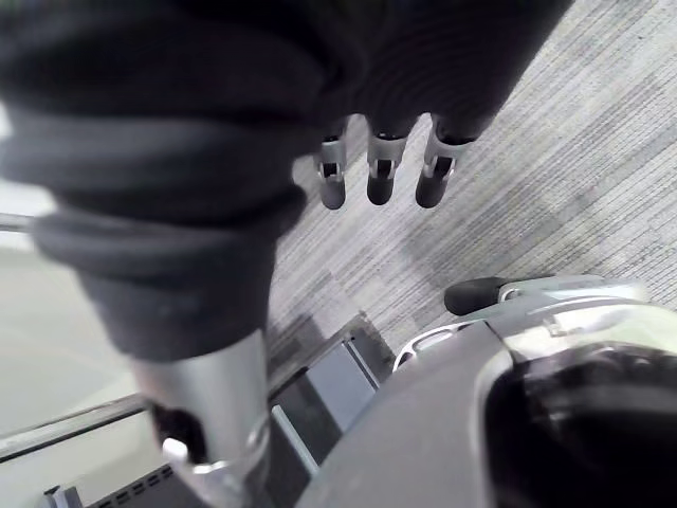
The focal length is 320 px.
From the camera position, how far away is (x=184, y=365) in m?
0.068

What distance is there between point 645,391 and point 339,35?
0.120 metres

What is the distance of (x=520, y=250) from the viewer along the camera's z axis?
56.7 centimetres

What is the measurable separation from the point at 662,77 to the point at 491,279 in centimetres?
40.4

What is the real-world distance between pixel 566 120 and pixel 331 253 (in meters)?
0.490

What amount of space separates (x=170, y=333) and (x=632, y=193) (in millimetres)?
685

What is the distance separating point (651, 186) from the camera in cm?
49.2

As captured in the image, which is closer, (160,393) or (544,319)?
(160,393)

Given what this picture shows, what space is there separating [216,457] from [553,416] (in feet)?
0.324

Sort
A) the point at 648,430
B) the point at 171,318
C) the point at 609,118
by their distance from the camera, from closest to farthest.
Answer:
the point at 171,318 < the point at 648,430 < the point at 609,118

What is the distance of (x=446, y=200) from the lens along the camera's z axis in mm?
619

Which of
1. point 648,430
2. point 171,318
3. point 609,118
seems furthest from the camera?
point 609,118

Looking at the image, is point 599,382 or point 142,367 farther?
point 599,382

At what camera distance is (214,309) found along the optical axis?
6.4 centimetres

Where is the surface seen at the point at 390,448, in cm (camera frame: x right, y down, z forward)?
(1.5, 4.5, 7.9)

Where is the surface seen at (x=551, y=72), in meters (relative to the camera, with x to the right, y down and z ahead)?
(0.379, -0.333, 0.546)

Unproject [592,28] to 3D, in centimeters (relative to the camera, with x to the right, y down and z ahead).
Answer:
(43.5, -39.7, 52.0)

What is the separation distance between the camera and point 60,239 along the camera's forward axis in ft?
0.174

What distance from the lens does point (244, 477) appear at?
8.5 cm

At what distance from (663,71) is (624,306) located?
25.44 inches

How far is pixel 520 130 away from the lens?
22.31 inches

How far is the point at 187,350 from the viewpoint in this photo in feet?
0.219

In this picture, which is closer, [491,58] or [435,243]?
[491,58]
